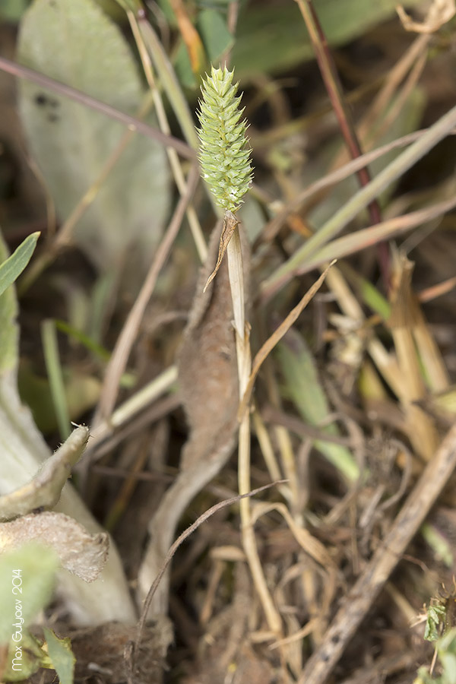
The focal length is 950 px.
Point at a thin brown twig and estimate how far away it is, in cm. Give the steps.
Pixel: (141, 305)
Edge pixels: (96, 424), (196, 166)
Size in the image = √((196 − 96)² + (424 − 166)²) = 277 px
Real size ≈ 7.2 cm
Distance = focal length × real size / size in the image = 950 × 7.2 / 277 = 24.7 cm
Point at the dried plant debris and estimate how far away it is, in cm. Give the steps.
Pixel: (200, 407)
Edge pixels: (160, 611), (242, 234)
Size in the image = √((242 − 160)² + (611 − 234)²) = 386 px
Real size ≈ 9.4 cm
Distance = focal length × real size / size in the image = 950 × 9.4 / 386 = 23.1 cm
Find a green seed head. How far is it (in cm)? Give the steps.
Pixel: (223, 140)
Edge pixels: (213, 67), (231, 210)
Size in the image = √((231 − 213)² + (210 − 67)²) = 144 px
Real size ≈ 2.6 cm
Distance = focal length × real size / size in the image = 950 × 2.6 / 144 = 17.2 cm
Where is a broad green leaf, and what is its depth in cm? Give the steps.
Pixel: (311, 399)
Edge pixels: (285, 335), (352, 481)
Size in the image = √((352 − 285)² + (481 − 335)²) = 161 px
Real size ≈ 4.3 cm
Distance = focal length × real size / size in the image = 950 × 4.3 / 161 = 25.4 cm
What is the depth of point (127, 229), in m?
0.301
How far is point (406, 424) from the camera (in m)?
0.260
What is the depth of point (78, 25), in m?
0.257
